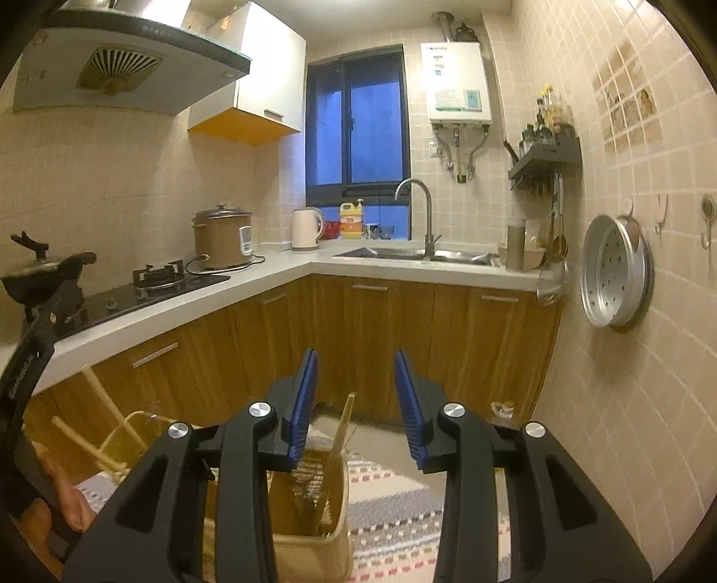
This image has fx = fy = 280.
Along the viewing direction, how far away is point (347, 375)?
1.23 meters
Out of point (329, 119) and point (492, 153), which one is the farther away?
Point (329, 119)
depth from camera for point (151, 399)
0.49 meters
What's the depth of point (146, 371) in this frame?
0.49 meters
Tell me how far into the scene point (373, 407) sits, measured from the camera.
1.24 meters
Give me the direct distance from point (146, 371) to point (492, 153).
1.70 meters
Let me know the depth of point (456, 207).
1.39 meters
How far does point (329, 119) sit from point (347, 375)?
1.60 meters
